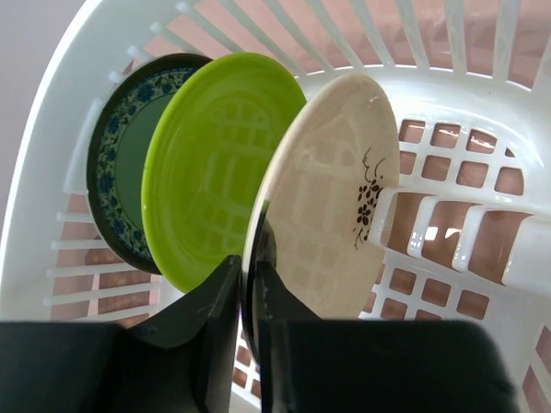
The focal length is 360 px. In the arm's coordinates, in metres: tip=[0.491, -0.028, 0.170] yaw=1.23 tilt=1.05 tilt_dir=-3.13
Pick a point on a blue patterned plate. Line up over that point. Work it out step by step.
Blue patterned plate: pixel (129, 117)
Going straight down, the gripper lands at: (246, 264)
Offset right in the picture ≈ -0.099 m
Offset up in the picture ≈ 0.087 m
Picture right, in the arm's axes = (cos(yaw), sin(yaw)) = (cos(1.23), sin(1.23)) = (0.334, 0.942)
Picture up, in the arm's axes = (-sin(yaw), cos(yaw)) = (-0.942, 0.334)
Move = offset right × picture right + offset up × picture up = -0.099 × (0.334, 0.942) + 0.087 × (-0.942, 0.334) = (-0.115, -0.064) m
New position = tip + move = (0.491, -0.028) + (-0.115, -0.064) = (0.376, -0.092) m
Length of the move = √((-0.115)² + (-0.064)²) = 0.132 m
Lined up before moving (within 0.02 m)? 0.132 ≥ 0.02, so no
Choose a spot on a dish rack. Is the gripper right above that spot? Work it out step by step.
Dish rack: pixel (465, 68)
Going straight down, the gripper lands at: (246, 264)
Offset right in the picture ≈ 0.079 m
Offset up in the picture ≈ 0.111 m
Picture right, in the arm's axes = (cos(yaw), sin(yaw)) = (cos(1.23), sin(1.23)) = (0.334, 0.942)
Picture up, in the arm's axes = (-sin(yaw), cos(yaw)) = (-0.942, 0.334)
Move = offset right × picture right + offset up × picture up = 0.079 × (0.334, 0.942) + 0.111 × (-0.942, 0.334) = (-0.078, 0.111) m
New position = tip + move = (0.491, -0.028) + (-0.078, 0.111) = (0.413, 0.083) m
Length of the move = √((-0.078)² + 0.111²) = 0.136 m
Lined up (within 0.02 m)? 0.136 ≥ 0.02, so no
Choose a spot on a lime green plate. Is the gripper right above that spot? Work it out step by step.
Lime green plate: pixel (221, 128)
Going straight down, the gripper lands at: (246, 264)
Offset right in the picture ≈ -0.039 m
Offset up in the picture ≈ 0.073 m
Picture right, in the arm's axes = (cos(yaw), sin(yaw)) = (cos(1.23), sin(1.23)) = (0.334, 0.942)
Picture up, in the arm's axes = (-sin(yaw), cos(yaw)) = (-0.942, 0.334)
Move = offset right × picture right + offset up × picture up = -0.039 × (0.334, 0.942) + 0.073 × (-0.942, 0.334) = (-0.082, -0.012) m
New position = tip + move = (0.491, -0.028) + (-0.082, -0.012) = (0.409, -0.040) m
Length of the move = √((-0.082)² + (-0.012)²) = 0.083 m
Lined up (within 0.02 m)? 0.083 ≥ 0.02, so no
